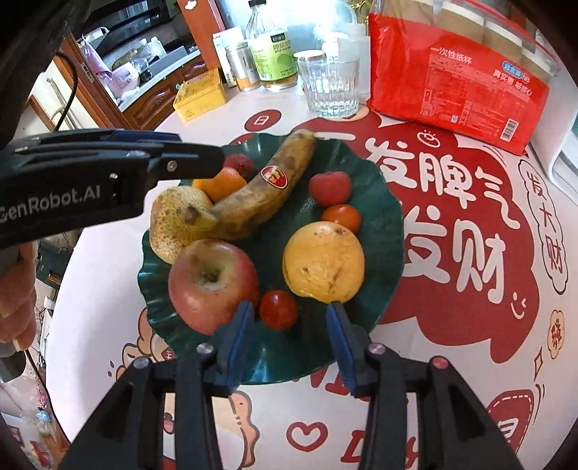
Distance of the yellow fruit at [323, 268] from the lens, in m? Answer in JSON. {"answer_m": 0.122}
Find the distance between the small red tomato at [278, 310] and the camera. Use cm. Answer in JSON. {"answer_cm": 14.2}
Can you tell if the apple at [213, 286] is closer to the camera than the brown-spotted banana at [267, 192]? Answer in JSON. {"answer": true}
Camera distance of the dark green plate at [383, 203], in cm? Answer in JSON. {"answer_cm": 16.5}
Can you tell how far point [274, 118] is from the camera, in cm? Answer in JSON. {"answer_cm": 29.0}
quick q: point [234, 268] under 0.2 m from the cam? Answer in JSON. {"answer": true}
